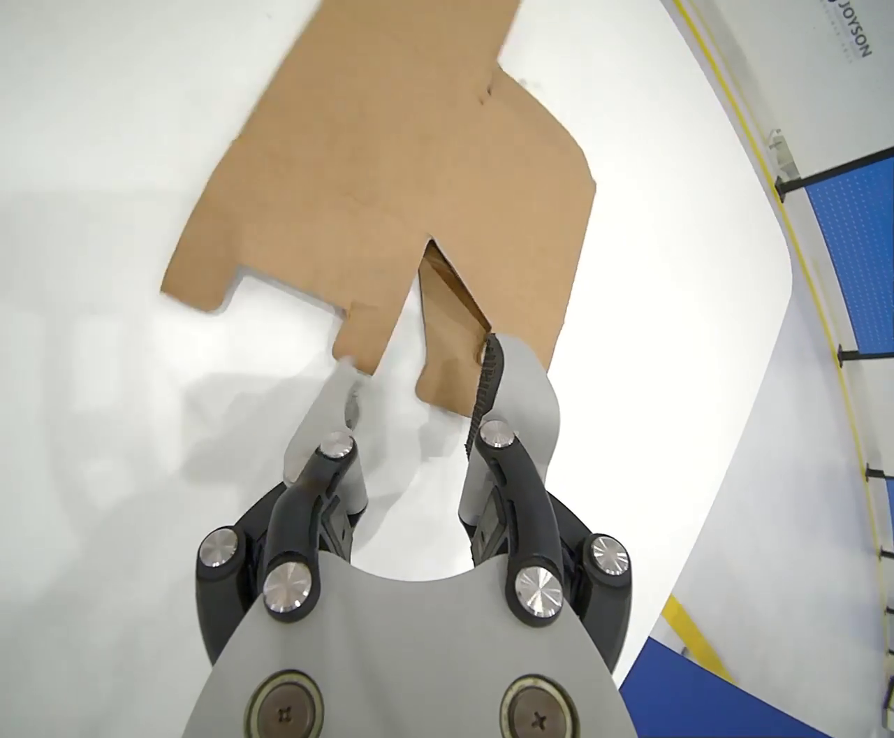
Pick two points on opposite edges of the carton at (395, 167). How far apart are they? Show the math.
Real size: about 17.9 cm
Edges: (251, 114), (583, 238)
Size in pixels = sqrt((583 - 251)^2 + (238 - 114)^2) = 354 px
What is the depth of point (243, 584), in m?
0.068
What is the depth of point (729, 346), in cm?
26.6
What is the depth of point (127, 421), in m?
0.110
